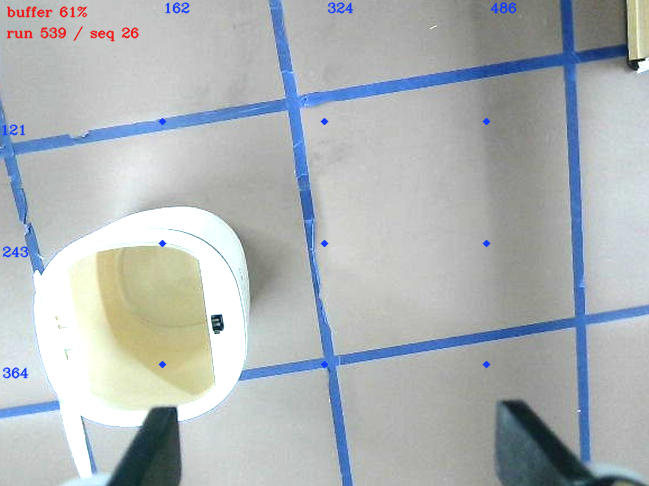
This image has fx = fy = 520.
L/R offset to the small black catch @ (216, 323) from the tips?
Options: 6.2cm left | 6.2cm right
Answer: 6.2cm left
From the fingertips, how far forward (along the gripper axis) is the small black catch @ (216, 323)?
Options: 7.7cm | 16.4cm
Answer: 16.4cm
